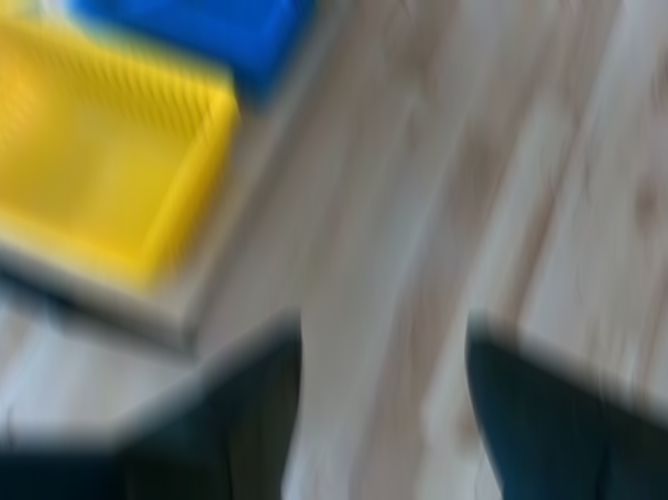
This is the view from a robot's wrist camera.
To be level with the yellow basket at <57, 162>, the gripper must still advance 21.6 centimeters.
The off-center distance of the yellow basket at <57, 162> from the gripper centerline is 20.4 centimeters to the left.
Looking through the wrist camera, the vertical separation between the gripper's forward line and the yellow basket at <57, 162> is 1.5 centimeters up.
